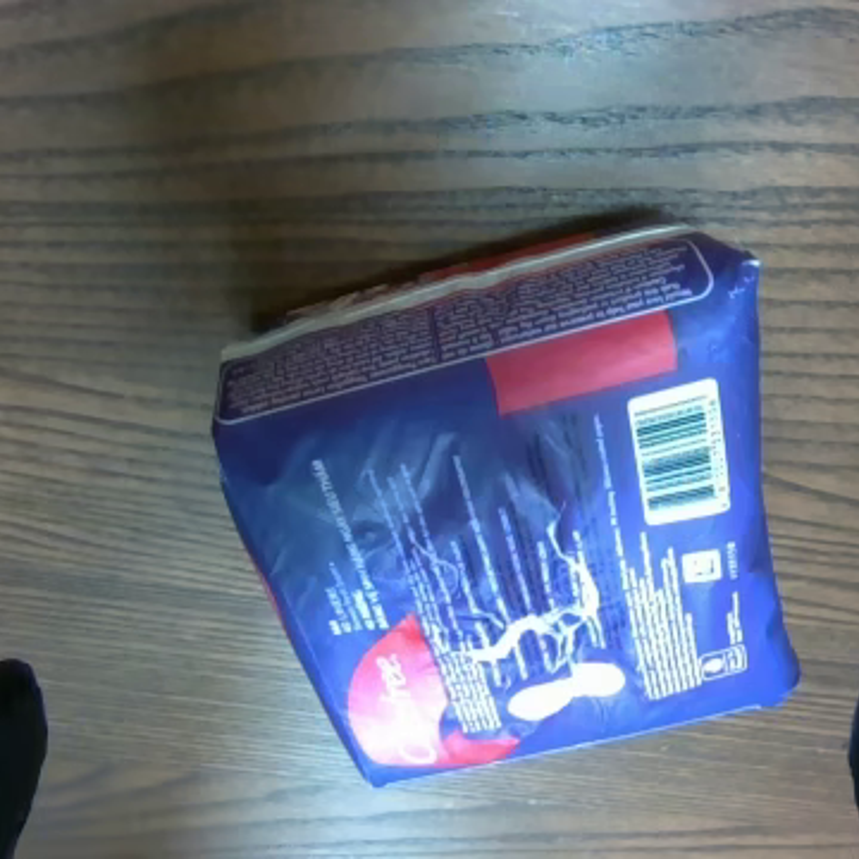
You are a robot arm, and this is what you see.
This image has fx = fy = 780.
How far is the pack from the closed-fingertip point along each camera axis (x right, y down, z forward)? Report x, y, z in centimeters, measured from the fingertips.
(1.2, -3.5, 6.5)
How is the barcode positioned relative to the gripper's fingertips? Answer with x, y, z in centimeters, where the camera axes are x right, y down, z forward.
(5.1, -3.7, 6.5)
